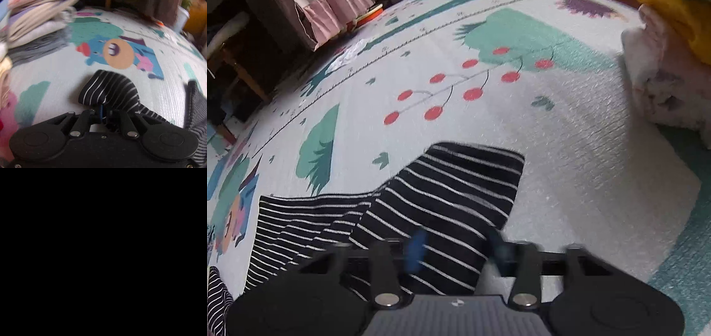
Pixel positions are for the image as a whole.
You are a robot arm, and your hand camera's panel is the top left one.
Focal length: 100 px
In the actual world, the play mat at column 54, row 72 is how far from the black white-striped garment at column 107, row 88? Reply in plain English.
Measured point to point, the play mat at column 54, row 72 and the black white-striped garment at column 107, row 88 are 14.5 centimetres apart.
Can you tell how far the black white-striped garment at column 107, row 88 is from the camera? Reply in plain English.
In this image, the depth of the black white-striped garment at column 107, row 88 is roughly 17.1 centimetres.
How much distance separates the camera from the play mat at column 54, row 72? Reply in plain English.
In this image, the depth of the play mat at column 54, row 72 is roughly 22.0 centimetres.
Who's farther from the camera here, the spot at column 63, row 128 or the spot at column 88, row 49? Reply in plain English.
Between the spot at column 63, row 128 and the spot at column 88, row 49, the one lying at greater depth is the spot at column 88, row 49.
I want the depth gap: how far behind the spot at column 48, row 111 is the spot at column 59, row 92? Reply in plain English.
Relative to the spot at column 48, row 111, the spot at column 59, row 92 is further back by 2.9 centimetres.
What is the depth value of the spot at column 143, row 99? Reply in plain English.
Looking through the camera, the spot at column 143, row 99 is about 20.8 centimetres away.
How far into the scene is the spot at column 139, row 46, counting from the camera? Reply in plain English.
The depth of the spot at column 139, row 46 is 34.4 centimetres.
